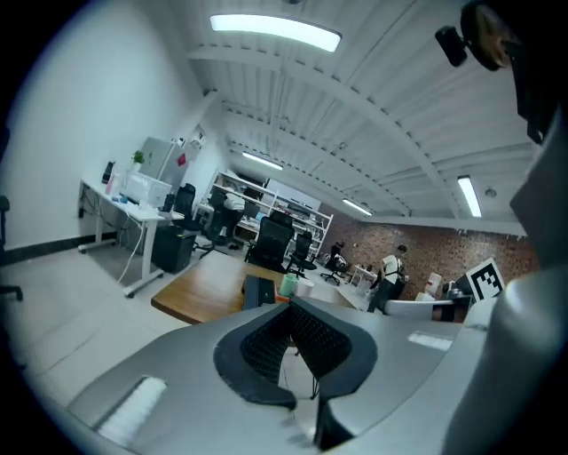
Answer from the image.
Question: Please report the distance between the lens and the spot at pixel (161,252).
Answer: The spot at pixel (161,252) sits about 1164 mm away.

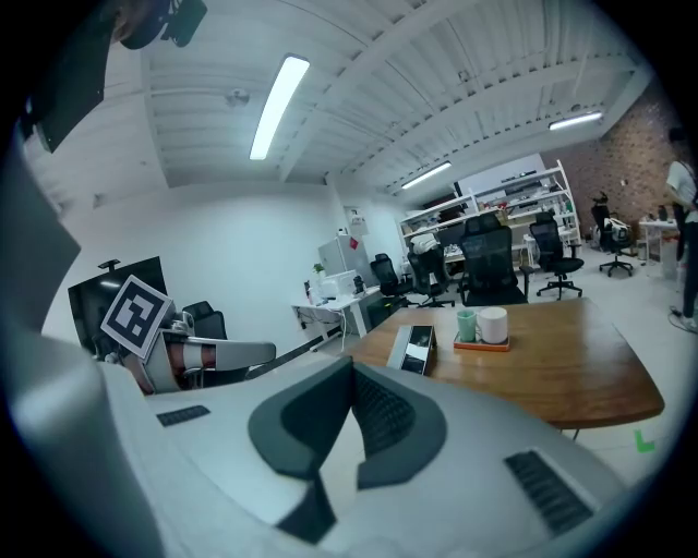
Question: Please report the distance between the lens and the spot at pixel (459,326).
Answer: The spot at pixel (459,326) sits about 447 mm away.

